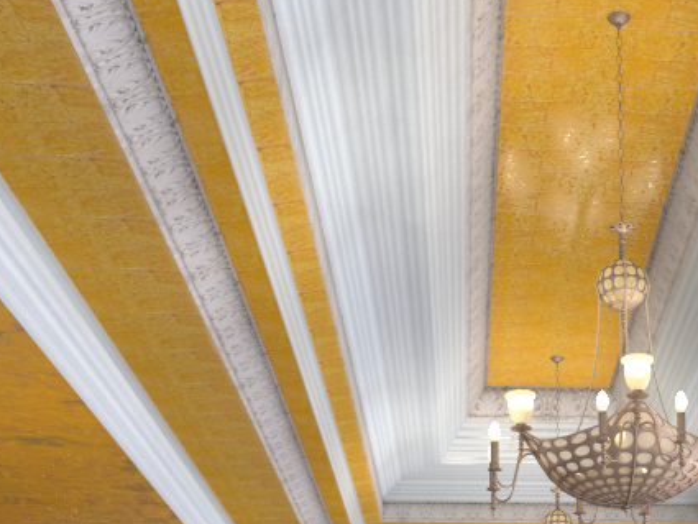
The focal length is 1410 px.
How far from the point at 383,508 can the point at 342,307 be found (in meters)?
3.75

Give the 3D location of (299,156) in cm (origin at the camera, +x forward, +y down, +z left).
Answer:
(562, -38, 18)

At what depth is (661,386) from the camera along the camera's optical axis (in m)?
9.01

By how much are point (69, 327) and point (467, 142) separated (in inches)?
90.2

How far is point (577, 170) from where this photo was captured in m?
7.20

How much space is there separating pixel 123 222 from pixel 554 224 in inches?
121

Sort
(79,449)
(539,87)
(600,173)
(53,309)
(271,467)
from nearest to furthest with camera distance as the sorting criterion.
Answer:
(53,309) < (79,449) < (539,87) < (600,173) < (271,467)

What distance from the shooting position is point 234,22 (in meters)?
4.70

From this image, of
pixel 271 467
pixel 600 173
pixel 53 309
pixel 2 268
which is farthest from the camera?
pixel 271 467

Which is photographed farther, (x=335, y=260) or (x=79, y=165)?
(x=335, y=260)

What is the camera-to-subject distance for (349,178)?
6.24m

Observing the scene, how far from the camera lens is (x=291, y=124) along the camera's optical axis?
212 inches

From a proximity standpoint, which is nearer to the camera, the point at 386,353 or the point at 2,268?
the point at 2,268

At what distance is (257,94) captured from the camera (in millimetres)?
5083

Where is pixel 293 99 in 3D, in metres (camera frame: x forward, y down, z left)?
(5.45, -0.57, 0.19)

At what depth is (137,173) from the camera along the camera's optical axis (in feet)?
16.4

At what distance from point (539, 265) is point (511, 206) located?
29.9 inches

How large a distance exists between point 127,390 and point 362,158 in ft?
4.54

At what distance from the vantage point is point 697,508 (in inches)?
411

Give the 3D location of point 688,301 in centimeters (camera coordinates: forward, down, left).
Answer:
(782, 20, -189)

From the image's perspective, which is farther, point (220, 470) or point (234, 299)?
point (220, 470)

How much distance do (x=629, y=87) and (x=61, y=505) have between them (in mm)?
3299

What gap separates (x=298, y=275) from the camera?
6414 millimetres
